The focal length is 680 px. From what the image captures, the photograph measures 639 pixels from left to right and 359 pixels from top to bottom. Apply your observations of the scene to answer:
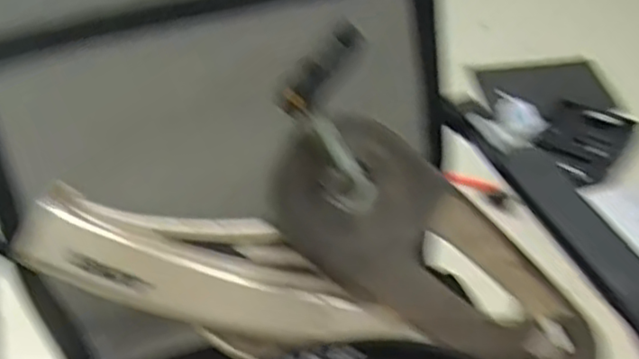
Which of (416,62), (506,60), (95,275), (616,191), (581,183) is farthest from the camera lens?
(506,60)

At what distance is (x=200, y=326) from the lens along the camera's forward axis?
1.942 feet

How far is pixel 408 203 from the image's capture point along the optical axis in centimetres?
62.3

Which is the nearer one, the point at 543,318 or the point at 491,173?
the point at 543,318

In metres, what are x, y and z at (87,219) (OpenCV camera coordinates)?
(-0.203, 0.036, 0.591)

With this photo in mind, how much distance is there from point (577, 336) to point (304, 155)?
29.9cm

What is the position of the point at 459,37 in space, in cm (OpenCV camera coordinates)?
(42.0, -42.8, 207.0)

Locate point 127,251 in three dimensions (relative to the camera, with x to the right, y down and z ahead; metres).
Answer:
(-0.167, 0.063, 0.587)

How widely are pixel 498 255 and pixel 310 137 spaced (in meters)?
0.205

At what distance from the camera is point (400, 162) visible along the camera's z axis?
0.629 m

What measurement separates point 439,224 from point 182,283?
239mm

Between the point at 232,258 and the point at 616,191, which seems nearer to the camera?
the point at 232,258

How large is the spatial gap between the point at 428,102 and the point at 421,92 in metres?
0.019

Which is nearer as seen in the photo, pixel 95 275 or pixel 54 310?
pixel 95 275

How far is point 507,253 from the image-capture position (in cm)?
62.6

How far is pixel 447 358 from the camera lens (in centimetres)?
53.8

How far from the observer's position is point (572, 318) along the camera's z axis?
62.1 cm

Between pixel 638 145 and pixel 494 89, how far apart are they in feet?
1.214

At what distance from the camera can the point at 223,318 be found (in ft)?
1.943

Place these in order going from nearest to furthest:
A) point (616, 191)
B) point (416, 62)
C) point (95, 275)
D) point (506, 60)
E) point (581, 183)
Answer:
point (95, 275), point (416, 62), point (616, 191), point (581, 183), point (506, 60)

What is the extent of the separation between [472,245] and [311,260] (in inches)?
5.85

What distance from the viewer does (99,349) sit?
2.356 feet

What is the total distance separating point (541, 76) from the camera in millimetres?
1707
